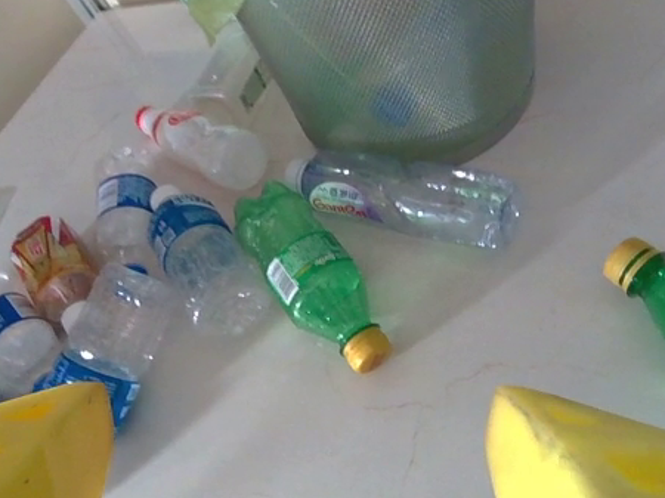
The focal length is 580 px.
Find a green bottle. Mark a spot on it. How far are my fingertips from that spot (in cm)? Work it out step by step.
Where the fingertips would meet: pixel (299, 413), depth ≈ 9.4 cm
Green bottle: pixel (315, 280), depth ≈ 38.8 cm
Ahead = object depth − fingertip depth = 38.8 − 9.4 = 29.4 cm
Right of the fingertips ≈ 1.5 cm
Down from the fingertips ≈ 1.6 cm
Distance = √(ahead² + right² + down²) = √(29.4² + 1.5² + 1.6²) = 29.5 cm
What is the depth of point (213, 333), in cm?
43.7
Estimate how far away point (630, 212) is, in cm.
39.3
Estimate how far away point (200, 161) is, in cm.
52.5
